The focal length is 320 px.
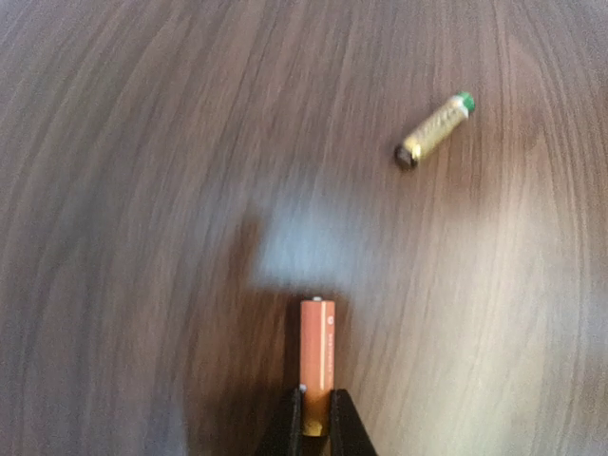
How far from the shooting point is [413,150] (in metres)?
0.10

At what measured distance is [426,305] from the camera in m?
0.10

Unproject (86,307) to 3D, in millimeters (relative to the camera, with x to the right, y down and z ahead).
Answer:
(-84, 26, 98)

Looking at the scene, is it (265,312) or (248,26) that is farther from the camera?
(248,26)

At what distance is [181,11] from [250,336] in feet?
0.51

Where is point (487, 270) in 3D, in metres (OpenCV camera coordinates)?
(0.066, 0.012, 0.107)

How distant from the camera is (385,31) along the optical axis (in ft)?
0.41

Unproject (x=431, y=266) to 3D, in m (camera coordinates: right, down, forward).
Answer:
(0.042, 0.010, 0.106)

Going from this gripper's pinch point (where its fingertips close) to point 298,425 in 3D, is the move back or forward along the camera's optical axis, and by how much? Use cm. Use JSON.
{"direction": "back", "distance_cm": 2.0}

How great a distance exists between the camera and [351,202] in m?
0.11

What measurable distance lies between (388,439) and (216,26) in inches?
7.31

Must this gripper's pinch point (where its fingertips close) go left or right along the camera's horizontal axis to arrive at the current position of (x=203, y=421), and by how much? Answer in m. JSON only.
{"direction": "left", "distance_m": 0.038}

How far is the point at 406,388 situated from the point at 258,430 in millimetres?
52

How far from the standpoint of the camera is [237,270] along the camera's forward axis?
0.10 m

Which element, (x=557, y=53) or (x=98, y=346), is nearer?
(x=98, y=346)

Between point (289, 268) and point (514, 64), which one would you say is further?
point (514, 64)

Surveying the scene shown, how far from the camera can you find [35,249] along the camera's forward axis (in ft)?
0.33

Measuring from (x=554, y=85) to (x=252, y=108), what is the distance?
0.16m

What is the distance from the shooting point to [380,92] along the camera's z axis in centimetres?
11.9

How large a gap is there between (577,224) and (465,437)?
105 mm

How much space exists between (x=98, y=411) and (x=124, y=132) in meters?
0.11

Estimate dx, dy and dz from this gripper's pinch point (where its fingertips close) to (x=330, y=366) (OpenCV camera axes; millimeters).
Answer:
(4, -14, -2)

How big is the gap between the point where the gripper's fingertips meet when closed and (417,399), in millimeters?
36

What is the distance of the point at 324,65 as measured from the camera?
120 mm

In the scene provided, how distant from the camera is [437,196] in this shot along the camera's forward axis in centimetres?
11.1
